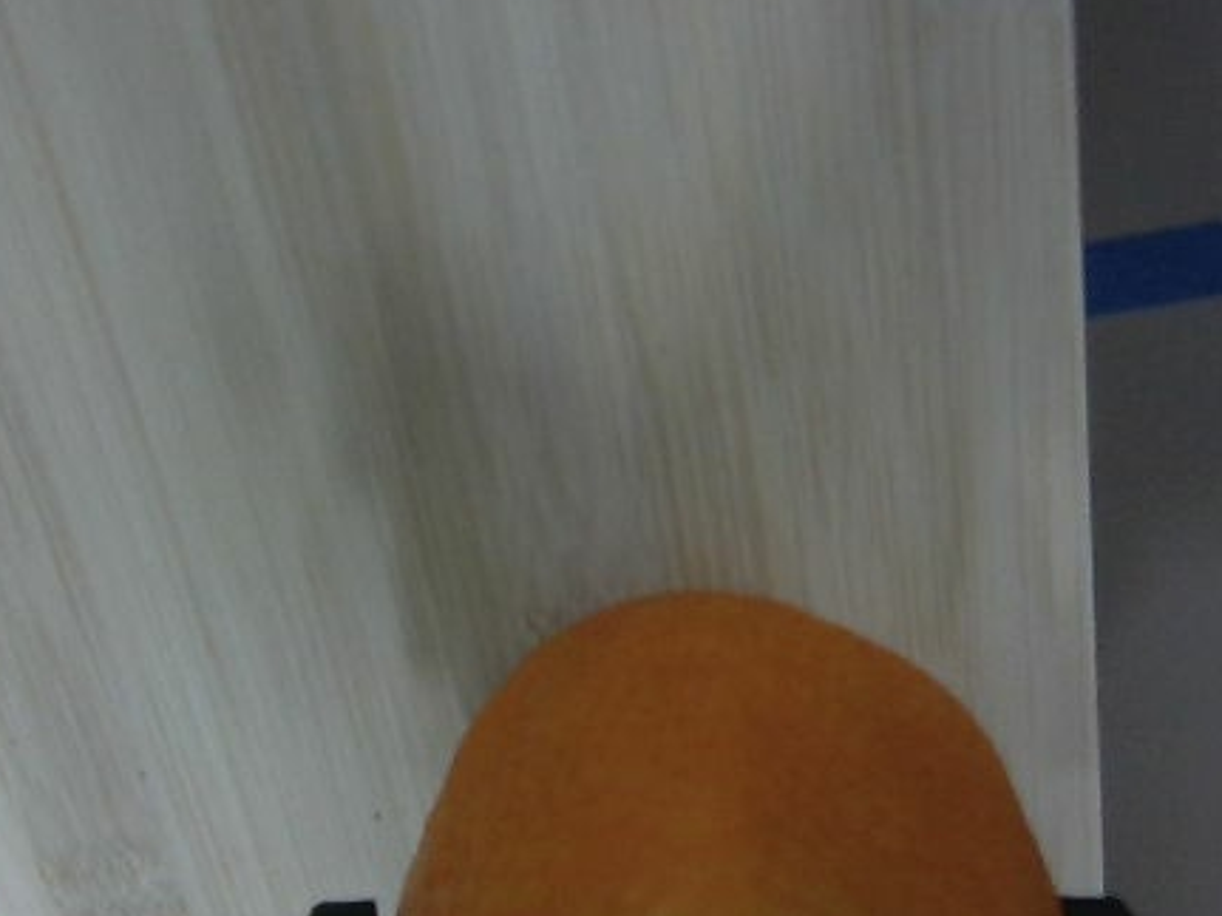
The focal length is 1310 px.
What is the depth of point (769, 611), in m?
0.153
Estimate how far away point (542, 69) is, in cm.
14.5
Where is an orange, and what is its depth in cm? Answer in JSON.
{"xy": [732, 903], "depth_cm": 11.6}
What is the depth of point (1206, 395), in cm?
16.8
